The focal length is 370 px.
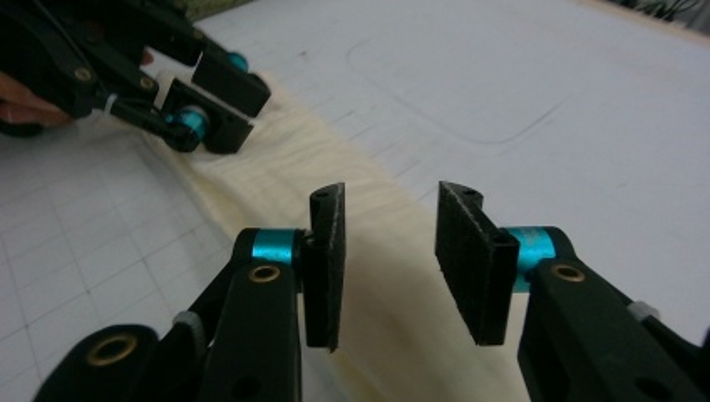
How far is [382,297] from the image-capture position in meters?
0.156

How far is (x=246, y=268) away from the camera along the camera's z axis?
7.0cm

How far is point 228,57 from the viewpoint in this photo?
210 mm

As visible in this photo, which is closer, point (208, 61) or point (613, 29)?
point (208, 61)

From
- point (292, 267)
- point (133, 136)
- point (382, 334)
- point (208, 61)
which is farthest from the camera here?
point (133, 136)

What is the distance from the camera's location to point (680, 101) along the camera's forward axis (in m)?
0.243

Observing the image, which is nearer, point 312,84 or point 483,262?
point 483,262

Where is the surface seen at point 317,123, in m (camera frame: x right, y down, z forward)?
(-0.023, -0.048, 0.228)

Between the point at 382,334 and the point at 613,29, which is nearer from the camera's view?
the point at 382,334

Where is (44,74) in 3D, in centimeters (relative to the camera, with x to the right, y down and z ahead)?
(-12.7, -5.1, 14.8)

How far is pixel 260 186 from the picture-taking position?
0.195 meters

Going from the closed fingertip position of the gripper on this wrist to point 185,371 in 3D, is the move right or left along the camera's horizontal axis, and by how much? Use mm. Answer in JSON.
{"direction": "left", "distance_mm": 36}

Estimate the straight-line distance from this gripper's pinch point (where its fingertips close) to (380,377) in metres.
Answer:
0.064

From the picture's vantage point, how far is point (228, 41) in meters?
0.292

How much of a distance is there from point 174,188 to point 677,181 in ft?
0.896

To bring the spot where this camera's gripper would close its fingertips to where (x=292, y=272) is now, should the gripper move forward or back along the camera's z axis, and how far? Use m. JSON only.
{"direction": "back", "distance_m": 0.043}

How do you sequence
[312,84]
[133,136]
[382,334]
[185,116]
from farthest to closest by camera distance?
1. [312,84]
2. [133,136]
3. [185,116]
4. [382,334]

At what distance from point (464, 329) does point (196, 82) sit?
0.190 m

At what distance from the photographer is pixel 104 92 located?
15.3 centimetres

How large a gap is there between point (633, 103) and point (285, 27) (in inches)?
10.48

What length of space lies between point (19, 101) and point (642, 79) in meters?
0.384

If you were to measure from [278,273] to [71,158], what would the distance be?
21.0 cm

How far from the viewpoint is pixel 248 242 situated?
79 millimetres

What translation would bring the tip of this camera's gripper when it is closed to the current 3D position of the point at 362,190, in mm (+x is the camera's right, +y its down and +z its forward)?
(-5, -12, 82)

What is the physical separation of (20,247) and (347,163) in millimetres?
165

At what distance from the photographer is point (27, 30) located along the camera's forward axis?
0.140 m

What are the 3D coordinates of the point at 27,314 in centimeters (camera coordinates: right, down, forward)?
(-13.7, 4.8, 15.2)
